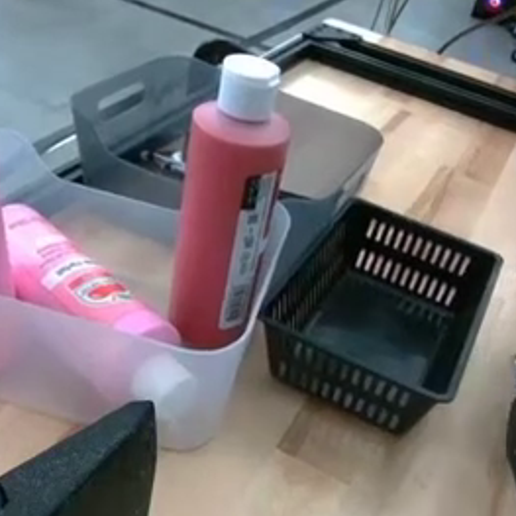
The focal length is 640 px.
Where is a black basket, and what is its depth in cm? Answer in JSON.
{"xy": [373, 314], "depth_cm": 43.9}
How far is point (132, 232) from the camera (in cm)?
42.4
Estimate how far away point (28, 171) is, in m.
0.398
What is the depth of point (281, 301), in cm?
36.6
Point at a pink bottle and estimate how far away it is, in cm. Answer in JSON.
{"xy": [238, 138], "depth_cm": 29.7}
